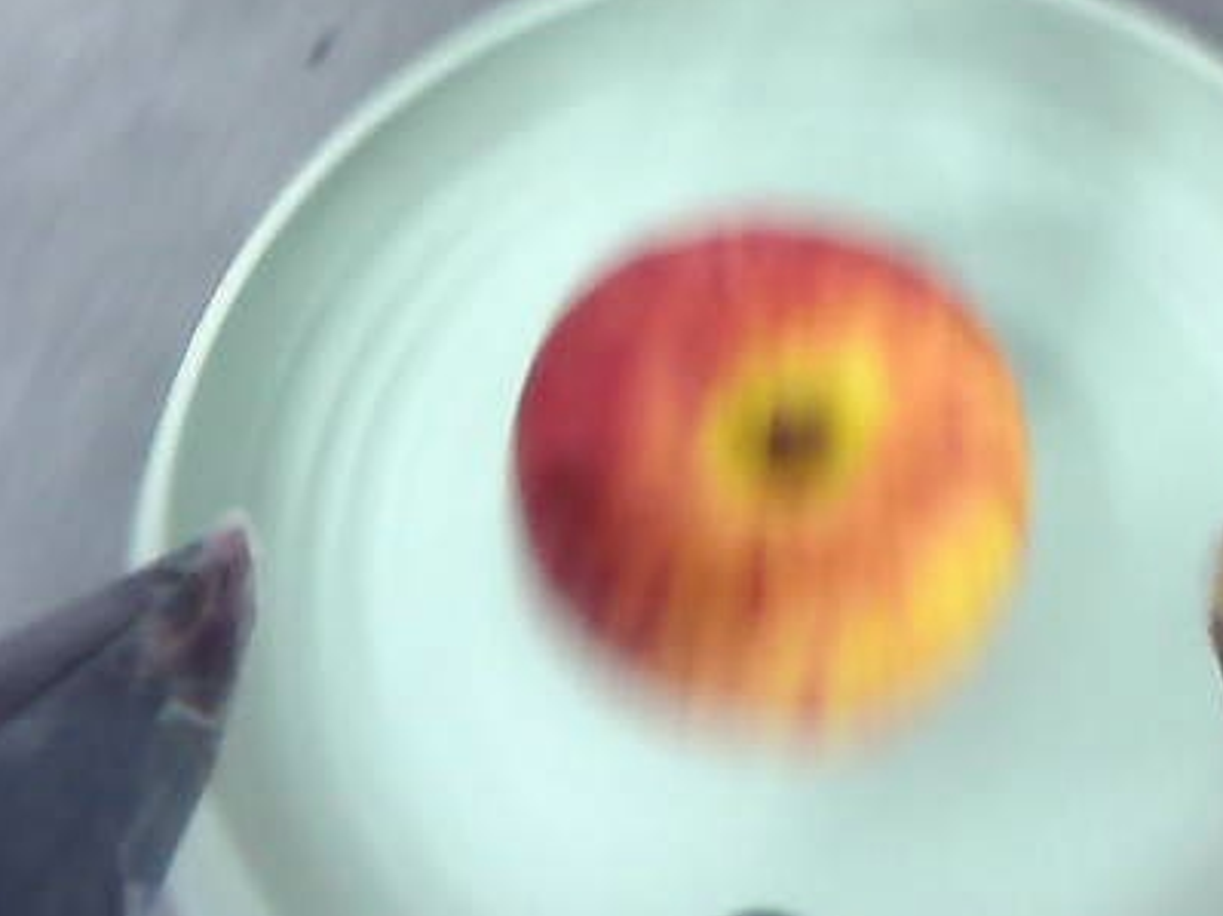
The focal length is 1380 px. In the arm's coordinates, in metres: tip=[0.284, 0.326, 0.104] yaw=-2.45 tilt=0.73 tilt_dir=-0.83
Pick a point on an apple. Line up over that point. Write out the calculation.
Apple: at (773, 458)
Where the gripper would land: (748, 608)
Offset right in the picture ≈ 0.003 m
Offset up in the picture ≈ 0.016 m
Picture right, in the arm's axes = (cos(yaw), sin(yaw)) = (cos(-2.45), sin(-2.45)) = (-0.770, -0.638)
Picture up, in the arm's axes = (-sin(yaw), cos(yaw)) = (0.638, -0.770)
Move = offset right × picture right + offset up × picture up = 0.003 × (-0.770, -0.638) + 0.016 × (0.638, -0.770) = (0.008, -0.014) m
New position = tip + move = (0.284, 0.326) + (0.008, -0.014) = (0.292, 0.312) m
Distance to move = √(0.008² + (-0.014)²) = 0.016 m
Already lined up (within 0.02 m)? 0.016 < 0.02, so yes
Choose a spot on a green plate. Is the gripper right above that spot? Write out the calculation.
Green plate: at (455, 837)
Where the gripper would land: (748, 608)
Offset right in the picture ≈ -0.047 m
Offset up in the picture ≈ -0.026 m
Picture right, in the arm's axes = (cos(yaw), sin(yaw)) = (cos(-2.45), sin(-2.45)) = (-0.770, -0.638)
Picture up, in the arm's axes = (-sin(yaw), cos(yaw)) = (0.638, -0.770)
Move = offset right × picture right + offset up × picture up = -0.047 × (-0.770, -0.638) + (-0.026) × (0.638, -0.770) = (0.020, 0.050) m
New position = tip + move = (0.284, 0.326) + (0.020, 0.050) = (0.304, 0.376) m
Distance to move = √(0.020² + 0.050²) = 0.054 m
Lined up (within 0.02 m)? 0.054 ≥ 0.02, so no
